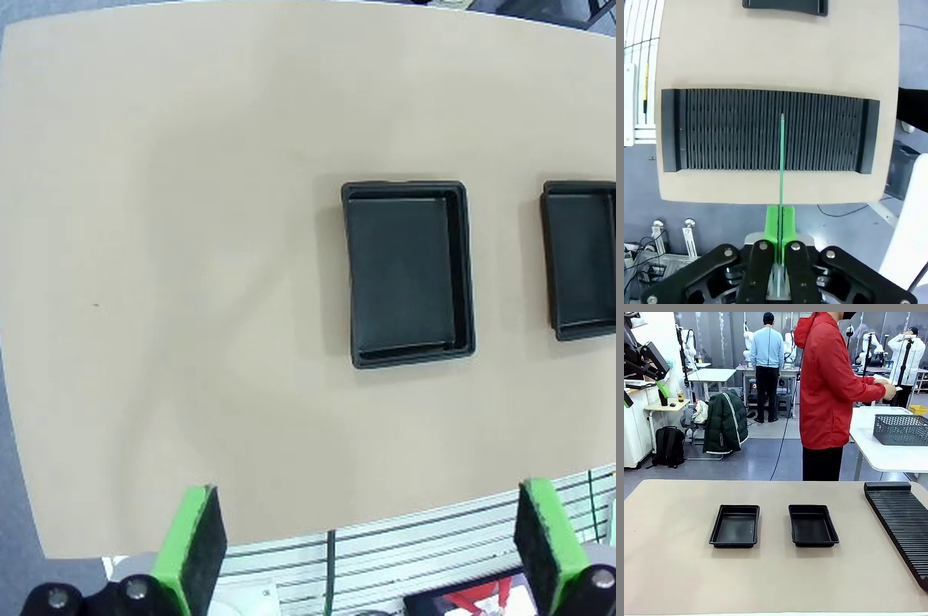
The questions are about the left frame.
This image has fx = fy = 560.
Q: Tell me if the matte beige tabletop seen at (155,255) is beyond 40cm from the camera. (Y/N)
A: Y.
